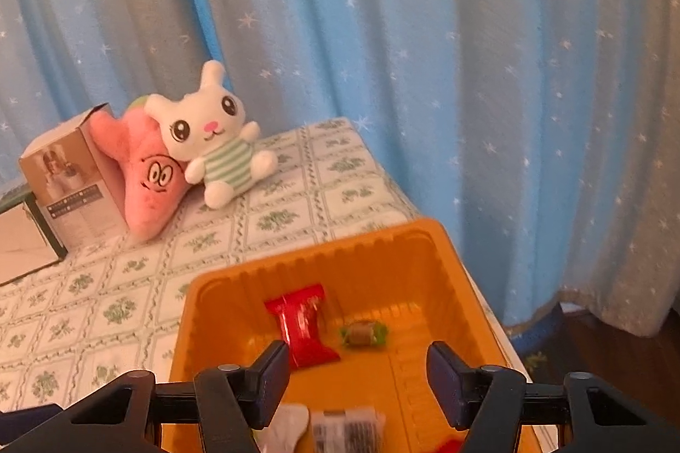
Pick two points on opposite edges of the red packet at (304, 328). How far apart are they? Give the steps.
True span ~ 6.3 cm
Edges: (292, 292), (317, 365)
Apparent span = sqrt((317 - 292)**2 + (365 - 292)**2) = 77 px
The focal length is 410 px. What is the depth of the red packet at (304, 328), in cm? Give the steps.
Depth = focal length * true span / apparent span = 410 * 6.3 / 77 = 33.5 cm
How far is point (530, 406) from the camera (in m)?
0.082
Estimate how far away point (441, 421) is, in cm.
26.7
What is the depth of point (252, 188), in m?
0.577
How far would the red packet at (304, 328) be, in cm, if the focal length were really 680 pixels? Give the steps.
Depth = focal length * true span / apparent span = 680 * 6.3 / 77 = 55.6 cm
